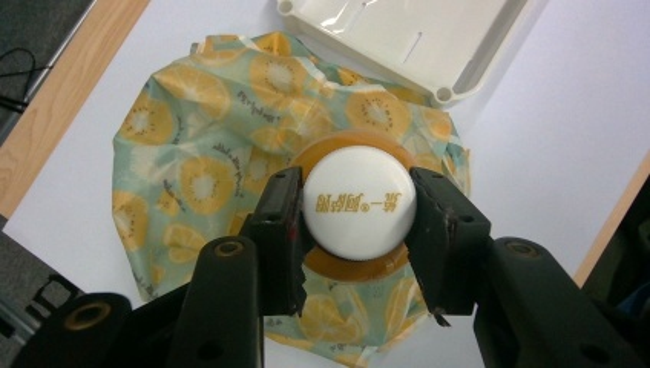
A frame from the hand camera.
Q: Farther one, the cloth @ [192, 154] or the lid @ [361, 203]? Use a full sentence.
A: From the camera's viewpoint, the farther of the cloth @ [192, 154] and the lid @ [361, 203] is the cloth.
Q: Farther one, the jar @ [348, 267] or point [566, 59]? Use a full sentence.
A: From the camera's viewpoint, the farther of the jar @ [348, 267] and point [566, 59] is point [566, 59].
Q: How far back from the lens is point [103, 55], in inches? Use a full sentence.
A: From where the picture was taken, point [103, 55] is about 14.7 in away.
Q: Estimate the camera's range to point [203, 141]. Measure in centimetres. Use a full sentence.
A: Point [203, 141] is at a depth of 25.1 cm.
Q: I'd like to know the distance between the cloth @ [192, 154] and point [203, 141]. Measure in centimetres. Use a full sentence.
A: The cloth @ [192, 154] and point [203, 141] are 1.2 cm apart.
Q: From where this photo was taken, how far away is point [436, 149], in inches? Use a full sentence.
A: The distance between the lens and point [436, 149] is 9.4 in.
